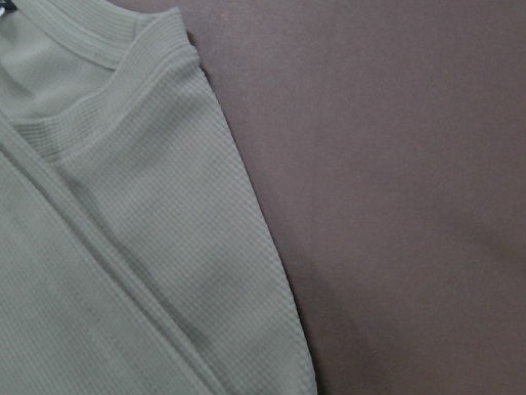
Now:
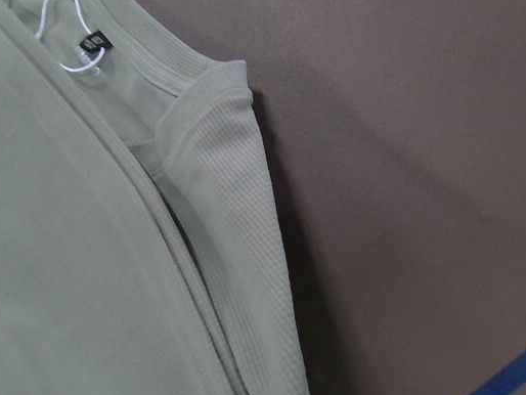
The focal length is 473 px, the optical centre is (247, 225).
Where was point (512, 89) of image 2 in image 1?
out of view
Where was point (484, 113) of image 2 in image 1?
out of view
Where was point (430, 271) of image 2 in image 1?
out of view
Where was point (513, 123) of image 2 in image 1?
out of view
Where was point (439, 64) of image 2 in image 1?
out of view
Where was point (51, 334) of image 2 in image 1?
out of view
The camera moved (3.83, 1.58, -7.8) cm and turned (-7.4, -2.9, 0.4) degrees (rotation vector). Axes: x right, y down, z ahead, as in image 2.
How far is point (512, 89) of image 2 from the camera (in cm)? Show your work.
In image 1: out of view, so can't triangulate
Depth by eye: about 20.6 cm
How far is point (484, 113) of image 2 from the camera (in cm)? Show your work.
In image 1: out of view, so can't triangulate
Depth by eye: about 20.8 cm
